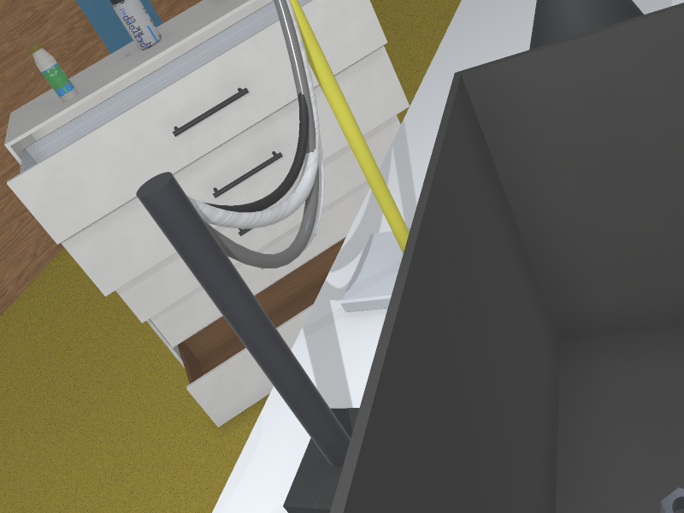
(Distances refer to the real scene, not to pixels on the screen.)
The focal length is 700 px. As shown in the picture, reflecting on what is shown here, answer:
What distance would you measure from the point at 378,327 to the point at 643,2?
57.0cm

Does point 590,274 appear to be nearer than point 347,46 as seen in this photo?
Yes

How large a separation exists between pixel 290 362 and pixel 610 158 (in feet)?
0.73

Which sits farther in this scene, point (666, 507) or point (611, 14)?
point (611, 14)

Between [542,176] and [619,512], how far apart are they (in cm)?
19.4

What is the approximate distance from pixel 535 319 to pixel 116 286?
123.4cm

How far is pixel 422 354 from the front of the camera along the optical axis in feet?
0.87

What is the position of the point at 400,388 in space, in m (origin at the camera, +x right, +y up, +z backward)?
(0.020, -0.046, -0.243)

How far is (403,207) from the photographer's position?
739mm

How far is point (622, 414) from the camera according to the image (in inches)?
17.08

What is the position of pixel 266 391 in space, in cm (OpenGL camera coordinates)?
(-19.6, -34.9, -181.6)

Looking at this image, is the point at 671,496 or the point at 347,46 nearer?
the point at 671,496

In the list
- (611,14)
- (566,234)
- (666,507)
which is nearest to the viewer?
(666,507)

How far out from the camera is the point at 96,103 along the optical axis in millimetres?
1878

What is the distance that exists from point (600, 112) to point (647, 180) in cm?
5.3

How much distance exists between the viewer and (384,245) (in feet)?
2.20

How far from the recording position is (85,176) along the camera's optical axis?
1.37m

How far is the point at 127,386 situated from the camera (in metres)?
2.16

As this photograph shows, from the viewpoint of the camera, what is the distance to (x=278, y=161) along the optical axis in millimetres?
1535

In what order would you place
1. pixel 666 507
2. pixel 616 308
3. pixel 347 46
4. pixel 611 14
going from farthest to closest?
1. pixel 347 46
2. pixel 616 308
3. pixel 611 14
4. pixel 666 507

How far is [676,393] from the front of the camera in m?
0.43

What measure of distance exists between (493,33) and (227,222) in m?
0.71

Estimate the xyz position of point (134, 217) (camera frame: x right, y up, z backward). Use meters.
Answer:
(-0.435, 0.082, -1.470)
